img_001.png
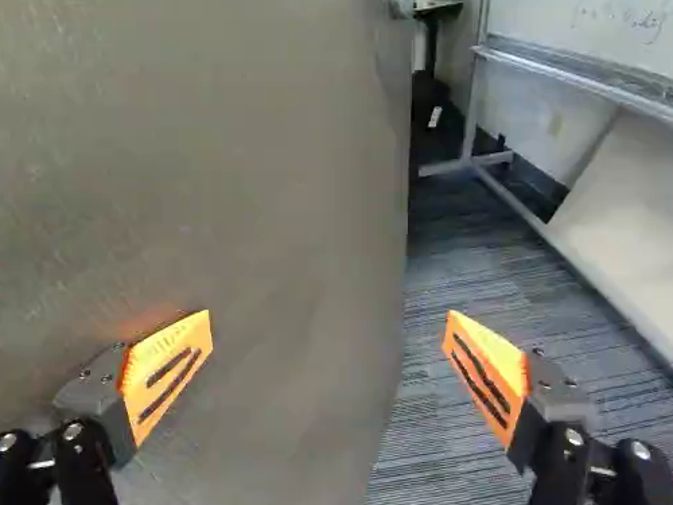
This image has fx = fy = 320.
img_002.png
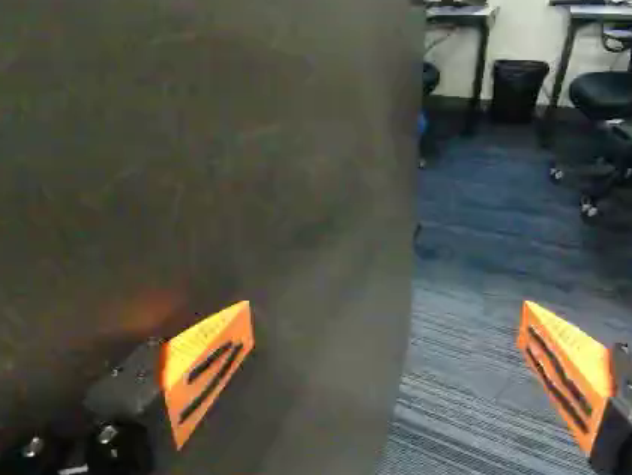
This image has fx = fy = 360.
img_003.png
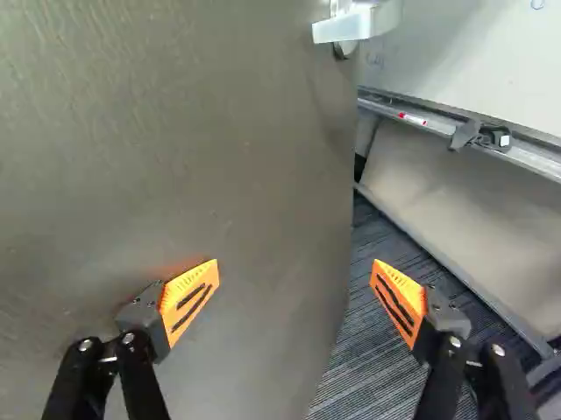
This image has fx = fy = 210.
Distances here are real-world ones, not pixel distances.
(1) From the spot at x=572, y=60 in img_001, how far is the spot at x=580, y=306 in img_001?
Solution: 80.9cm.
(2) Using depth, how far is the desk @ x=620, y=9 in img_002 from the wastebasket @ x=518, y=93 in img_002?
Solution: 72.5cm.
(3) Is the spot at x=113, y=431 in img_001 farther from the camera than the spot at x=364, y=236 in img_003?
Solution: No.
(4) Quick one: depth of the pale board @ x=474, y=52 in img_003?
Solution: 56.0cm.
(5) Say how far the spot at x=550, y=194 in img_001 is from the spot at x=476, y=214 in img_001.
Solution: 38.5cm.
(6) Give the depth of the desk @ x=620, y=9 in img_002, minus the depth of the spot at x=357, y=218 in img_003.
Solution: 34.0cm.
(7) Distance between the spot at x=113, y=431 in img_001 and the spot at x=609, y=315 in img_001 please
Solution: 143.8cm.
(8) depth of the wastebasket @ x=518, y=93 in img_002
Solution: 233.3cm.
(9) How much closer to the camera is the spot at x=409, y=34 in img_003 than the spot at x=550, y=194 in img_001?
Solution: 92.6cm.
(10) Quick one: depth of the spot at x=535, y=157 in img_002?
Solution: 202.8cm.
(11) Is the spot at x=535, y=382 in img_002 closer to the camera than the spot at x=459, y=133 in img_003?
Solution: No.
